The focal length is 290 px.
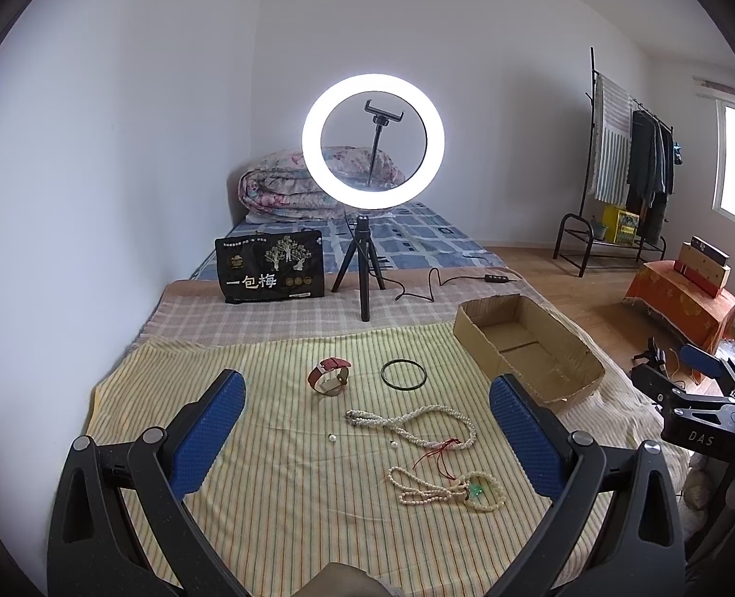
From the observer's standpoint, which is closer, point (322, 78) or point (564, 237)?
point (322, 78)

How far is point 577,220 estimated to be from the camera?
1.72 m

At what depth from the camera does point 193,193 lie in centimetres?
75.3

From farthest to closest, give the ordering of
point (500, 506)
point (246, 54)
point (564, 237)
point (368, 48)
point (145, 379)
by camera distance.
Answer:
point (564, 237)
point (368, 48)
point (246, 54)
point (145, 379)
point (500, 506)

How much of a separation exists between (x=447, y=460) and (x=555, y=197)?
2275 millimetres

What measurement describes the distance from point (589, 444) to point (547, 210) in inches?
93.99

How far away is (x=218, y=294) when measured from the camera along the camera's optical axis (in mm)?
630

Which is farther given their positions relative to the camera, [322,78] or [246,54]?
[322,78]

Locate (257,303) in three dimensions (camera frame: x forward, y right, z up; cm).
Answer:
(61.1, -24.0, -1.1)

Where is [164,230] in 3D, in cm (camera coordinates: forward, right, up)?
(59.5, -51.0, 16.7)

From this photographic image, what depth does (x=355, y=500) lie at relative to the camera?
0.27m

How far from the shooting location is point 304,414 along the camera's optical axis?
36.9 cm

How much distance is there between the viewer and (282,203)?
1.18 metres

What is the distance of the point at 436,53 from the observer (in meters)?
1.29

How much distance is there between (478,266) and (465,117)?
1243mm

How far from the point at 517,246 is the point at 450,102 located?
1180 millimetres

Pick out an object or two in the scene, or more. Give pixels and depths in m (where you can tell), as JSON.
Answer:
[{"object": "pearl necklace", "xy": [411, 423]}, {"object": "black bangle", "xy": [403, 375]}, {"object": "watch", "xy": [328, 377]}, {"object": "striped blanket", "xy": [268, 489], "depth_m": 0.265}]

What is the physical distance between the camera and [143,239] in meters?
0.50
